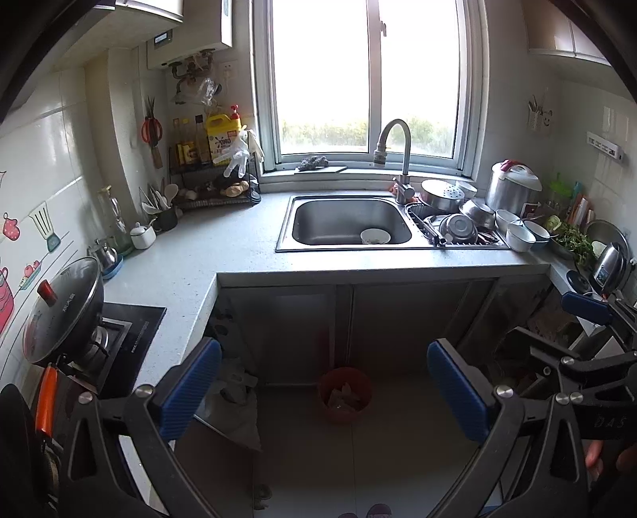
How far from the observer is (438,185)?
2.935ft

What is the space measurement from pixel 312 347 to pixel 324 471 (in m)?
0.554

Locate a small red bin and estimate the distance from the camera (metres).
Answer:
[345, 395], 0.941 metres

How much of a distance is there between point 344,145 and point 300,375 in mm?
1032

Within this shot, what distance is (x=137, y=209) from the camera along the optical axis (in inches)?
27.19

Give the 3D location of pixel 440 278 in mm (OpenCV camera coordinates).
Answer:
(312, 32, 590)

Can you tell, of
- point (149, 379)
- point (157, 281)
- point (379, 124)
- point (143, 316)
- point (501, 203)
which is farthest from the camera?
point (379, 124)

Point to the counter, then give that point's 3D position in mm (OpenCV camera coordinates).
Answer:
(239, 255), at (-228, -30, 642)

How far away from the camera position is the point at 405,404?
94.5 cm

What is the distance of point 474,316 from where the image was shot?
741 millimetres

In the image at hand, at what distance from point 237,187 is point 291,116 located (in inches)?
15.69

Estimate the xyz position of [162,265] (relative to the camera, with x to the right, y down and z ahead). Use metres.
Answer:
(-0.479, -0.005, 0.615)

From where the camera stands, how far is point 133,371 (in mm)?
331

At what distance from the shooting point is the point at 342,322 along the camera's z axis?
729mm

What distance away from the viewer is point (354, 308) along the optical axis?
2.260ft

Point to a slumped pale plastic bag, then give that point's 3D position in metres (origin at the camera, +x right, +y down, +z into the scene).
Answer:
(235, 403), at (-0.355, 0.555, 0.837)

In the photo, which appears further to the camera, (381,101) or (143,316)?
(381,101)

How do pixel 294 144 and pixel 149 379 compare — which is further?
pixel 294 144

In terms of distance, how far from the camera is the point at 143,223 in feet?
2.391

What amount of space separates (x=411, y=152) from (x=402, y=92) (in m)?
0.301
